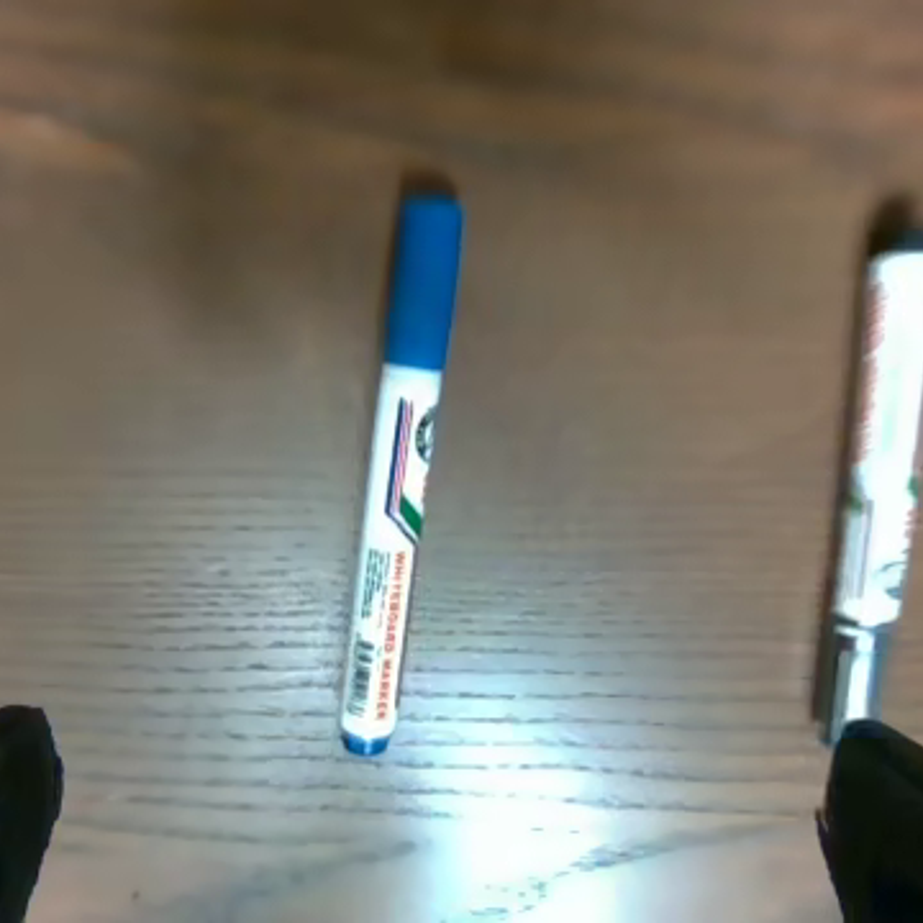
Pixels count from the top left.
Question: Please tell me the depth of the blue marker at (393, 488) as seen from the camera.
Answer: It's roughly 0.20 m from the lens.

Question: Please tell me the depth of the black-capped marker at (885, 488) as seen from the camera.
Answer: It's roughly 0.21 m from the lens.

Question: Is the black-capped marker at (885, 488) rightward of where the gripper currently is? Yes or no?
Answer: Yes

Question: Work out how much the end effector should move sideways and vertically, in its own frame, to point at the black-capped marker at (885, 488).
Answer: Shift 0.12 m to the right and 0.03 m down.

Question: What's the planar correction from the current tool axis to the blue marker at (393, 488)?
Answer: The sideways and vertical offset from the gripper's axis to the blue marker at (393, 488) is 0.01 m to the left and 0.02 m down.

